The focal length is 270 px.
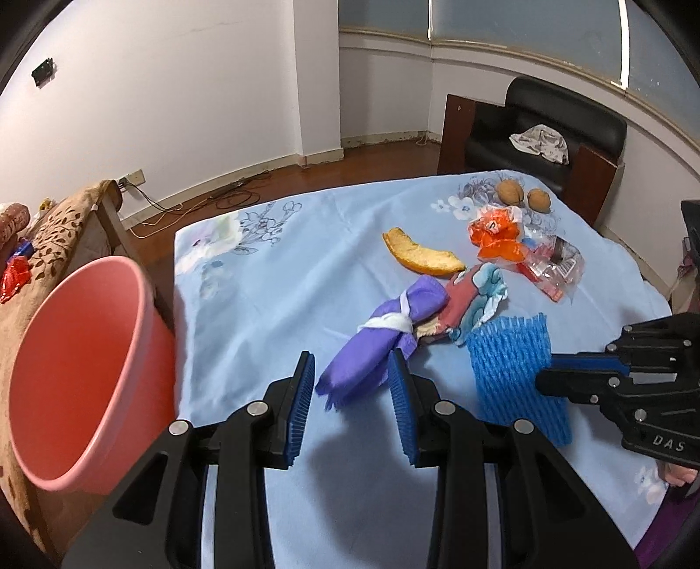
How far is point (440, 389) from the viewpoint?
14.7cm

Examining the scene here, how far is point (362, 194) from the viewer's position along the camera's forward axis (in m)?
0.286

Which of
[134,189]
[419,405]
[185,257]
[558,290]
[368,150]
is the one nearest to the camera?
[419,405]

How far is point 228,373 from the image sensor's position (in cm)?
14.8

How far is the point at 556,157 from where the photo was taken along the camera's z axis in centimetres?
90.8

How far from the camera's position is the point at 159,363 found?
140 mm

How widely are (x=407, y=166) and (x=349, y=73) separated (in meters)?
0.810

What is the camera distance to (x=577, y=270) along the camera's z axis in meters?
0.180

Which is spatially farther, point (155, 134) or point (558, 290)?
point (155, 134)

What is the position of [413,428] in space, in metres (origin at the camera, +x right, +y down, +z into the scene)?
(0.019, 0.043, 0.073)

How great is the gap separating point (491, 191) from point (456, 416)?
333 mm

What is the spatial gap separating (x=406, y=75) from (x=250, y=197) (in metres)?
1.592

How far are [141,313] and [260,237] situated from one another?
0.137m

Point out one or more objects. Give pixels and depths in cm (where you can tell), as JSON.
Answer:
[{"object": "fruit peel", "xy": [422, 254], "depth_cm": 21.4}, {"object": "purple bag", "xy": [376, 345], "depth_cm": 13.6}, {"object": "pink bucket", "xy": [83, 376]}, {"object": "worktop", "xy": [271, 280], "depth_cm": 20.7}]

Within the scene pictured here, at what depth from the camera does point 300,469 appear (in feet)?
0.377

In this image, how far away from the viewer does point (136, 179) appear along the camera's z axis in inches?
42.72

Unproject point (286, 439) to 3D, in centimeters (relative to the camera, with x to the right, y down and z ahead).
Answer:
(-1.9, 4.4, 6.8)

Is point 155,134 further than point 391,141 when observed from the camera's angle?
No
